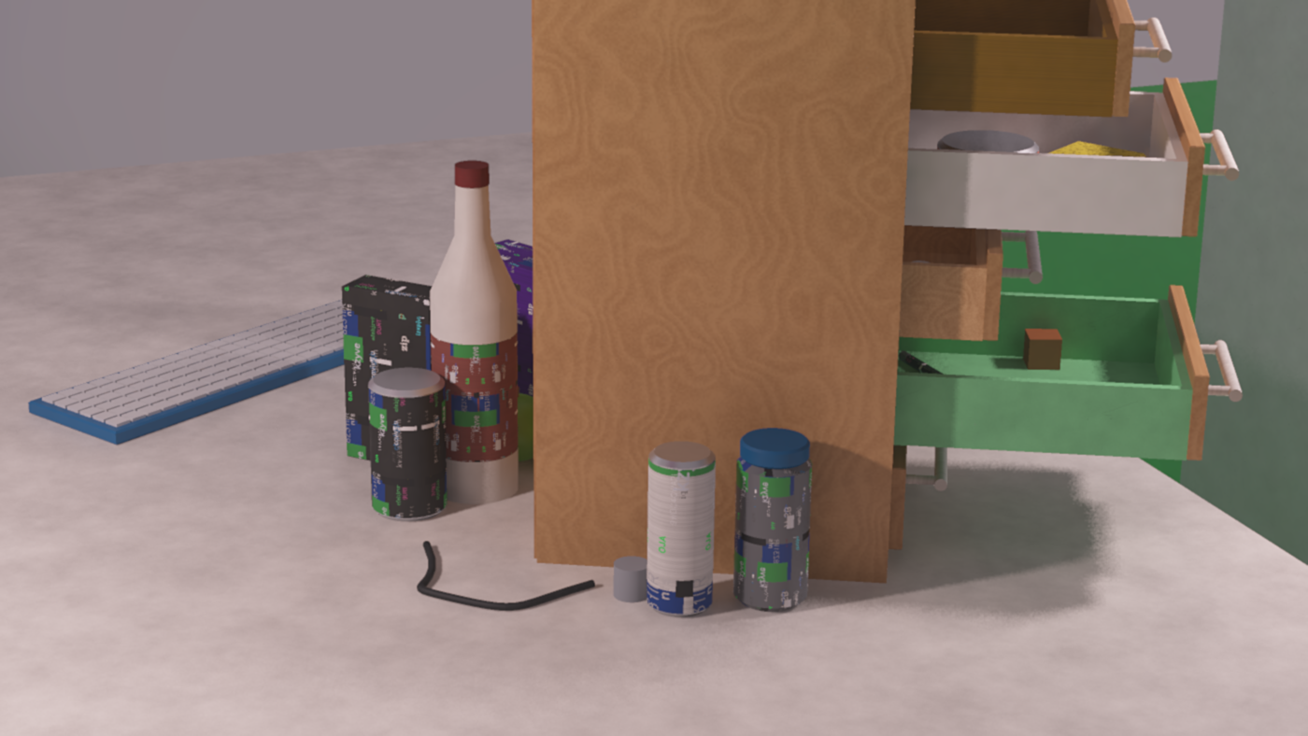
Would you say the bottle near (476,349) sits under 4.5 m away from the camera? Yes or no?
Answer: yes
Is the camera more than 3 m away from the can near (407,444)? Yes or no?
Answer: no
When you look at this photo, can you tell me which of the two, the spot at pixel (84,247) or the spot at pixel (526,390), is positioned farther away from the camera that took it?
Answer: spot at pixel (84,247)
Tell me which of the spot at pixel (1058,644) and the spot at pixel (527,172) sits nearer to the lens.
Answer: spot at pixel (1058,644)
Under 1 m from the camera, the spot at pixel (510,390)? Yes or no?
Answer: no
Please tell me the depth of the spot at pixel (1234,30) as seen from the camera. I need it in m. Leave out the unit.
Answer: 4.11
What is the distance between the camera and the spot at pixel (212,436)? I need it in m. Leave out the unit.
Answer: 2.31
